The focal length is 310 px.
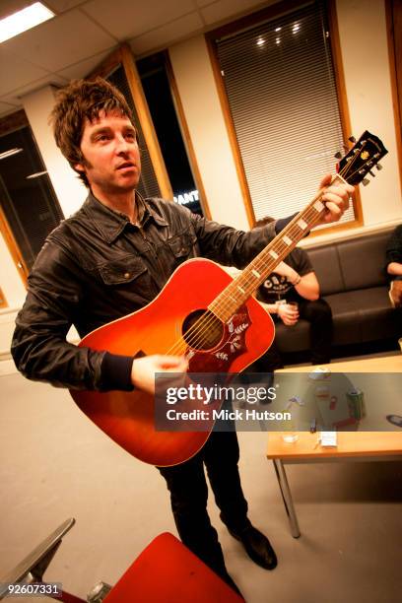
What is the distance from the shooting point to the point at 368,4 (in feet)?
9.80

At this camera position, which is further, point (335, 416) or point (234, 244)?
point (335, 416)

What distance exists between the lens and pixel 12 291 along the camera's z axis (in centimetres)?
513

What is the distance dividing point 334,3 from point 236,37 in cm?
100

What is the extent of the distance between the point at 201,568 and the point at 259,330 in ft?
2.41

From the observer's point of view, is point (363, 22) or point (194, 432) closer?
point (194, 432)

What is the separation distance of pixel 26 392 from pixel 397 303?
185 inches

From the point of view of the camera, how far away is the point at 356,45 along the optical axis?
3.10m

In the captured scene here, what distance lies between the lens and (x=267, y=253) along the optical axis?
3.58ft

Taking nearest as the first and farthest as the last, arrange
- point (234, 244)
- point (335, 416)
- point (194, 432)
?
point (194, 432)
point (234, 244)
point (335, 416)

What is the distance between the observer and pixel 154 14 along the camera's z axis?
113 inches

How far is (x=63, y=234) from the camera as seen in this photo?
106cm

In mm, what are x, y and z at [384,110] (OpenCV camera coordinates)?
(1920, -1992, 3211)

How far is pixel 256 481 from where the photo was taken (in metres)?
1.97

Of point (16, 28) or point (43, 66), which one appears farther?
point (43, 66)

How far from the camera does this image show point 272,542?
1.57 metres

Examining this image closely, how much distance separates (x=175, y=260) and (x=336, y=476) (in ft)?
5.41

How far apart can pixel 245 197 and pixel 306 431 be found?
9.62 feet

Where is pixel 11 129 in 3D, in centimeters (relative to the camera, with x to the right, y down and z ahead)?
(-273, -248, 443)

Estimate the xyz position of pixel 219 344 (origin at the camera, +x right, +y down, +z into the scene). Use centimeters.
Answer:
(6, 15, 108)

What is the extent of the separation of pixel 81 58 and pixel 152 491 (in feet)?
13.6

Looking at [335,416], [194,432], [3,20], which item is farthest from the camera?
[3,20]

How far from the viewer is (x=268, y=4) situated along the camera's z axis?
3188 millimetres
